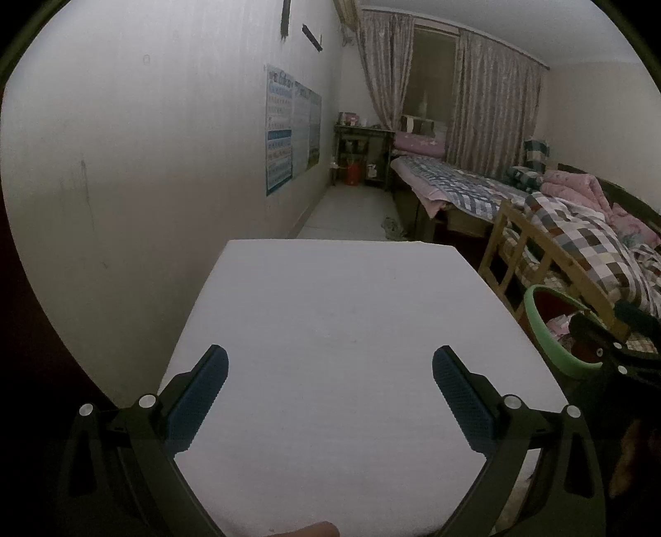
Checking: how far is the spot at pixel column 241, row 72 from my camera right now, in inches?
I'd estimate 22.6 inches.

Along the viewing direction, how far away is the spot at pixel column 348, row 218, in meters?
1.933 meters from the camera.

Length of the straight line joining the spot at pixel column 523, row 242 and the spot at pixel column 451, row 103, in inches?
~109.0 inches

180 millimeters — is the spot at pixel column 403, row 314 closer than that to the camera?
No

